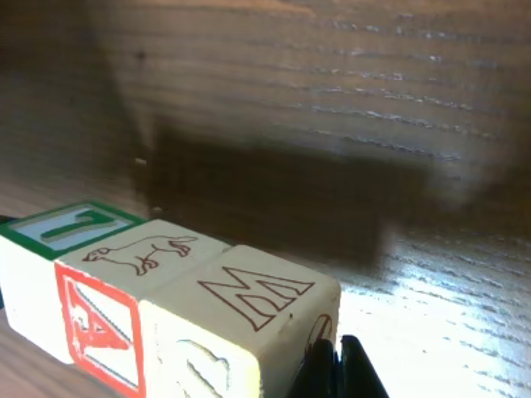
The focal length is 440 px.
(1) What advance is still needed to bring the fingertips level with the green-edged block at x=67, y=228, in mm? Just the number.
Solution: 31
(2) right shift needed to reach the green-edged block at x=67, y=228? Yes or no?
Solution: No.
